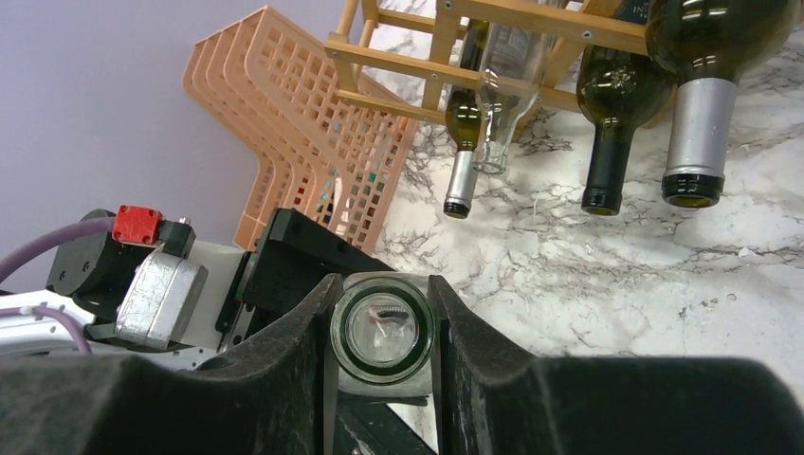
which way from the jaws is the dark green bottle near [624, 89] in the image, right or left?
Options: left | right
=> right
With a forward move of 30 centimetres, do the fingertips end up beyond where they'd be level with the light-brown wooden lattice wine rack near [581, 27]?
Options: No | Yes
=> Yes
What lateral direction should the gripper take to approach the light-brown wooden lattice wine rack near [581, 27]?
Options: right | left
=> right
